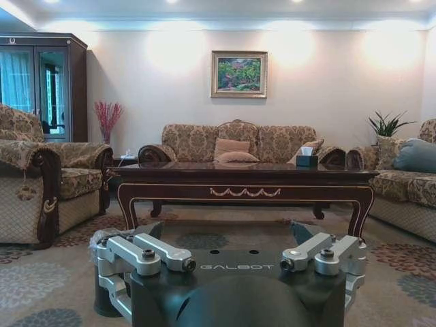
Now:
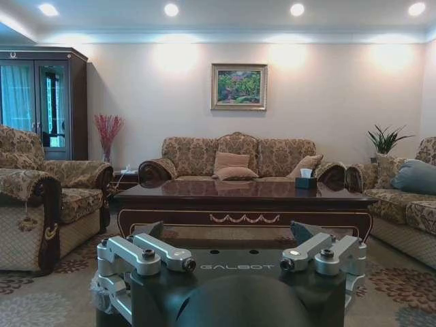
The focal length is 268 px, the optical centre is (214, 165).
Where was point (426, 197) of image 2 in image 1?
[428, 175]
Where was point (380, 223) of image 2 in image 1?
[381, 203]
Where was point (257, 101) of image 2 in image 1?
[258, 88]
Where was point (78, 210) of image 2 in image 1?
[77, 186]
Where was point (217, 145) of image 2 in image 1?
[217, 132]
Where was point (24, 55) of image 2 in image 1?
[23, 41]
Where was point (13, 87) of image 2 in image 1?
[13, 74]
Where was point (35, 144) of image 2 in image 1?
[34, 125]
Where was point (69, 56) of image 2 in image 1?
[68, 42]
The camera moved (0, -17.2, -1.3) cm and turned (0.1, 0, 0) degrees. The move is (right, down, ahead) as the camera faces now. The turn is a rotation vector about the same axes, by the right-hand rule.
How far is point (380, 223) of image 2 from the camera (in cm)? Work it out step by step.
Match in image 1: (381, 203)
Lens distortion: small
Corrected for the turn = (381, 203) rotated by (-0.1, 0, 0) degrees = (381, 203)
Shift in y = 203 - 223 = -20 px
Pixels from centre = 203 - 165 = 38 px
Depth = (focal length * move down - pixels from centre * move ahead) / shift = (268 * (-17.2) - 38 * (-1.3)) / (-20) = (-4609.6 - (-49.4)) / (-20) = -4560.2 / (-20) = 228.0 cm
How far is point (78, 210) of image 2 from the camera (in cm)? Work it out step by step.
Match in image 1: (77, 186)
Lens distortion: small
Corrected for the turn = (77, 186) rotated by (-0.1, 0, 0) degrees = (77, 186)
Shift in y = 186 - 210 = -24 px
Pixels from centre = 186 - 165 = 21 px
Depth = (focal length * move down - pixels from centre * move ahead) / shift = (268 * (-17.2) - 21 * (-1.3)) / (-24) = (-4609.6 - (-27.3)) / (-24) = -4582.3 / (-24) = 190.9 cm
